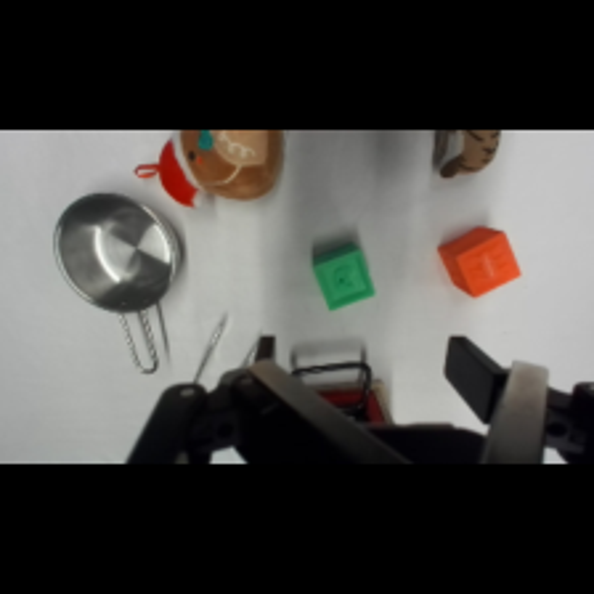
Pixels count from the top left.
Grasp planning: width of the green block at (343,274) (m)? Somewhere near 0.053 meters.
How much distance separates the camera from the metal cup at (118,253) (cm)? Maybe 39.7 centimeters.
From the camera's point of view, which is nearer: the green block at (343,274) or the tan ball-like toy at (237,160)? The tan ball-like toy, by the look of it.
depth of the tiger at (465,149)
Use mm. Somewhere near 307 millimeters.
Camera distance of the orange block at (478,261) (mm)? Approximately 338 millimeters.
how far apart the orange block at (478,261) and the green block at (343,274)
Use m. My estimate is 0.142 meters.
